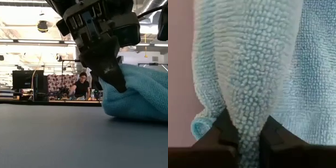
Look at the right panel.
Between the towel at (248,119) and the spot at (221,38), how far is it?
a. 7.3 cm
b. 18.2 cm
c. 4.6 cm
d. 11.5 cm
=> c. 4.6 cm
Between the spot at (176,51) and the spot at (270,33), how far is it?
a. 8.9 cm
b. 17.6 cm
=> a. 8.9 cm
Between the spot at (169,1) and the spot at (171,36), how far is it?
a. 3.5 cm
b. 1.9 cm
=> a. 3.5 cm
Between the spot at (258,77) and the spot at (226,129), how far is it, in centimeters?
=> 3.2 cm
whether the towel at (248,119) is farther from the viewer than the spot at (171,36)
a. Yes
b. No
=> b. No
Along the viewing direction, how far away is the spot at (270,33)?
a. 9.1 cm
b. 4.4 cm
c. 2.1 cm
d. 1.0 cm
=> a. 9.1 cm
